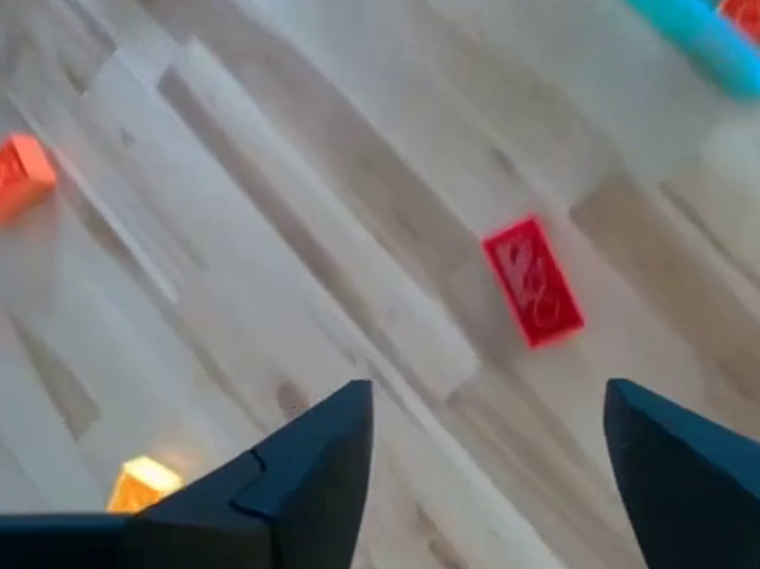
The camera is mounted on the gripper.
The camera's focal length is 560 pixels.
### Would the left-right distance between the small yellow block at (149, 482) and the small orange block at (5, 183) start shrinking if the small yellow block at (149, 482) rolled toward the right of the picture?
no

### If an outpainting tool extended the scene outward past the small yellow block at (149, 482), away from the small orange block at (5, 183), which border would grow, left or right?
right

